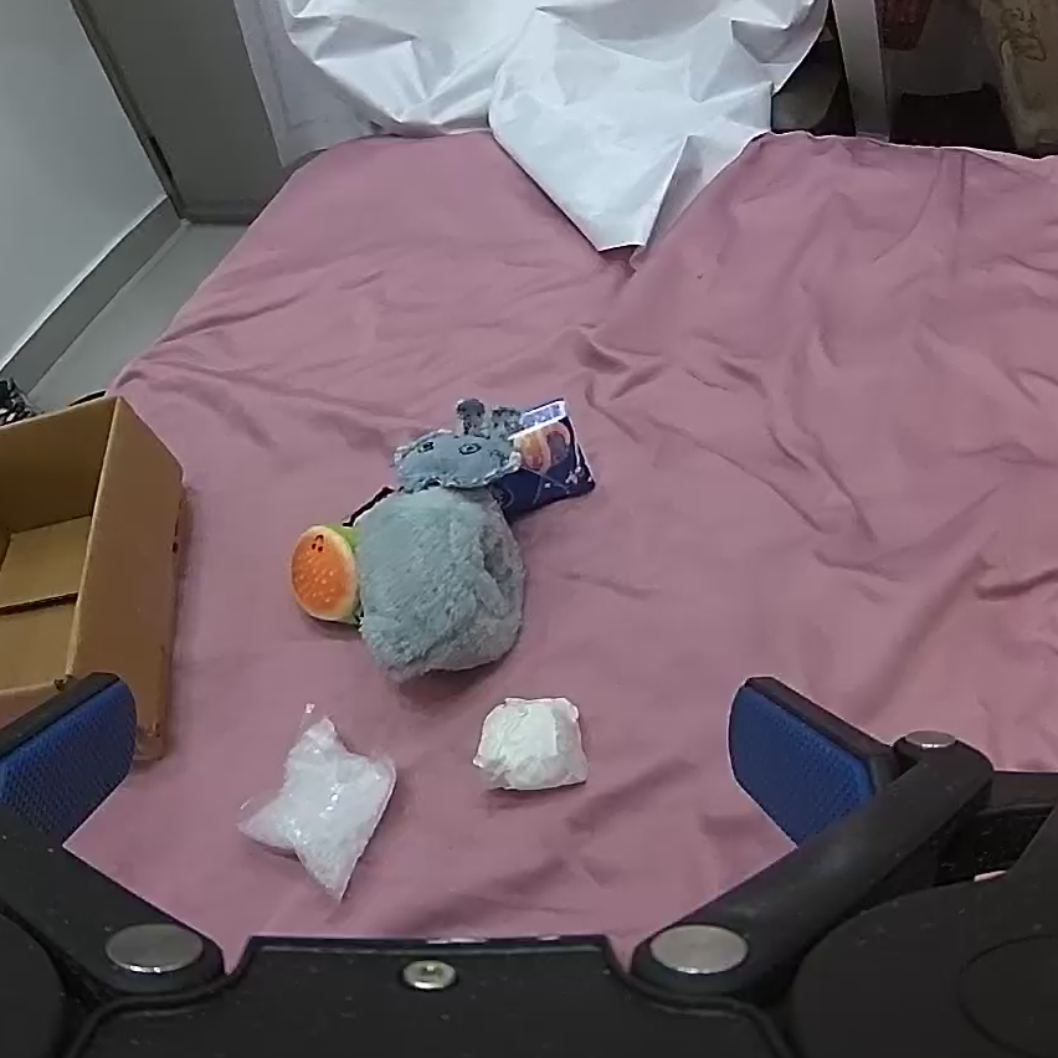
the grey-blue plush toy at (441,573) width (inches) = 3.0
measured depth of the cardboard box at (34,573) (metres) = 0.592
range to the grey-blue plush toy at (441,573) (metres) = 0.412
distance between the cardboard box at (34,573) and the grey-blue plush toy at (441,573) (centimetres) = 33.0
